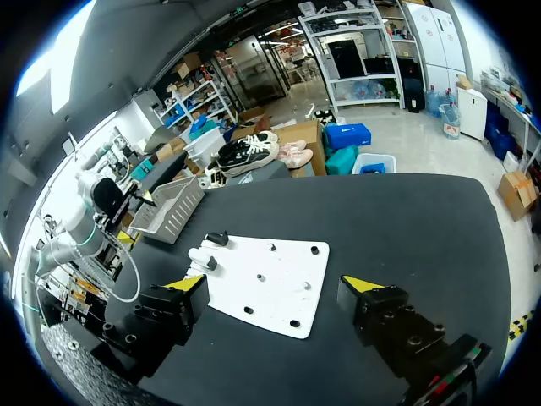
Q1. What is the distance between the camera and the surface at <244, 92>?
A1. Roughly 3.21 m

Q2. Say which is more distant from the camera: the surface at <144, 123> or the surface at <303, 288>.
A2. The surface at <144, 123>

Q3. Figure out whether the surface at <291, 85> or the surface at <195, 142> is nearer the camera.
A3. The surface at <195, 142>

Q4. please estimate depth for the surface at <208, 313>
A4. Roughly 0.28 m

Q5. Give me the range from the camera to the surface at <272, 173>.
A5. Roughly 0.75 m

